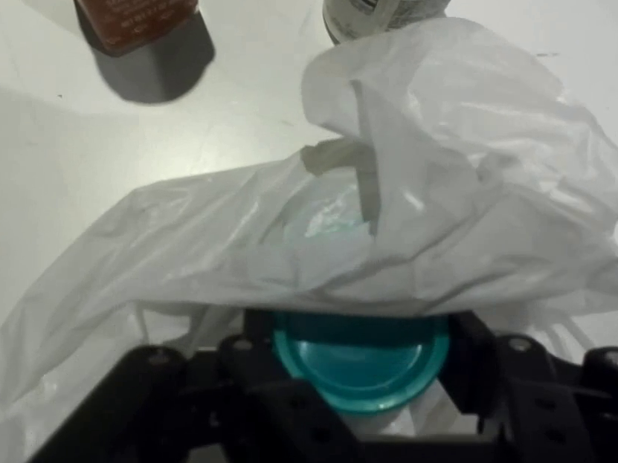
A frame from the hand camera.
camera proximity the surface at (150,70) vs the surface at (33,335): The surface at (33,335)
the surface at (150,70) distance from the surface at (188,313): 10.8 centimetres
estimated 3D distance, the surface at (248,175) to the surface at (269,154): 4.0 centimetres
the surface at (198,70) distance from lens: 21.9 centimetres
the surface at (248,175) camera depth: 17.9 centimetres
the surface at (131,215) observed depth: 17.0 centimetres
